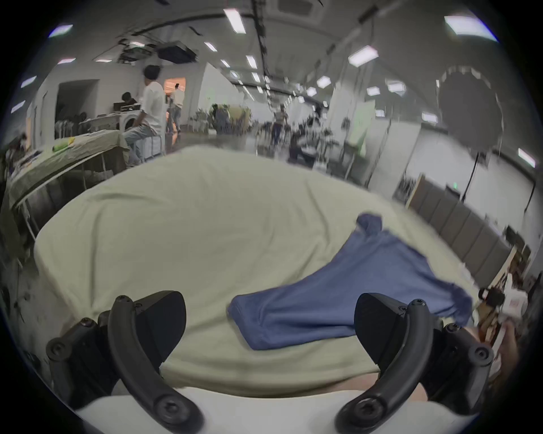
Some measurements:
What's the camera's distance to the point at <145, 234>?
24.6 centimeters
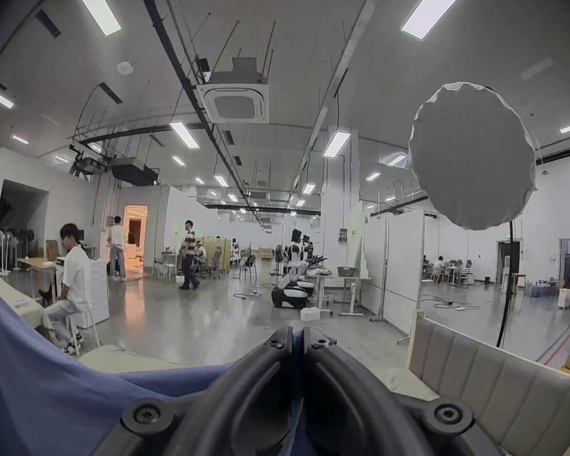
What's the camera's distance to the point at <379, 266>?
349.2 centimeters
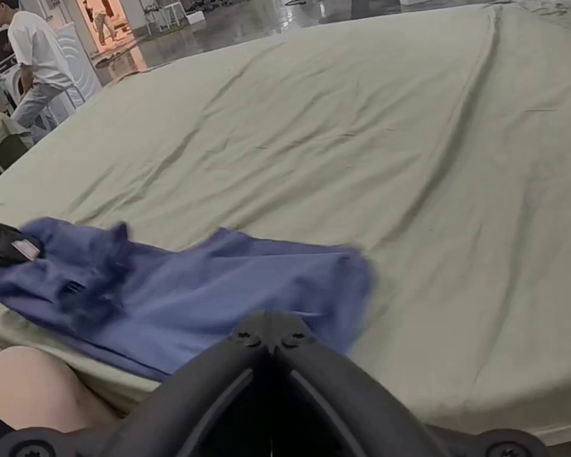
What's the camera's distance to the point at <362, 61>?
69.6 centimeters
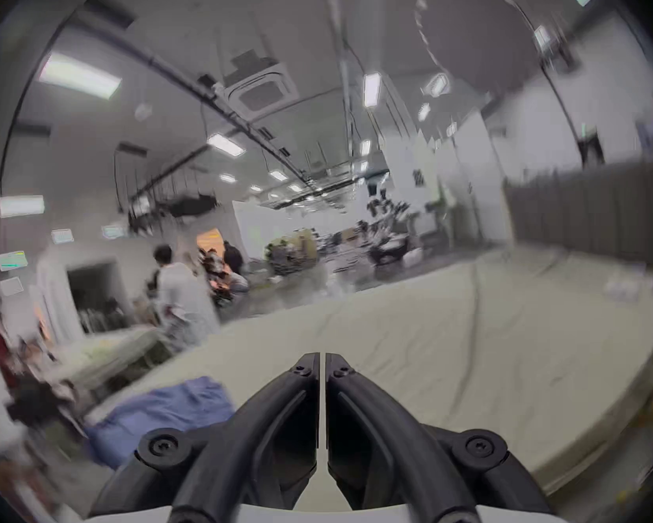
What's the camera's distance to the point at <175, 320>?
179.6 centimeters
